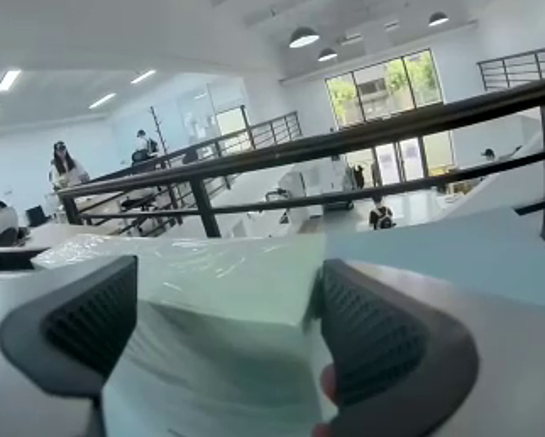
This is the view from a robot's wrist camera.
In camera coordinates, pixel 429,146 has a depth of 7.43 m.
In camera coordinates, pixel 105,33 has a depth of 1.92 m.
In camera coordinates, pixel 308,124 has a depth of 7.42 m.
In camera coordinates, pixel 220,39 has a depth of 3.98 m.
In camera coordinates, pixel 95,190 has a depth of 1.47 m.
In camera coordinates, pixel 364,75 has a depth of 6.08 m.
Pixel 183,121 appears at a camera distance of 5.53 m.
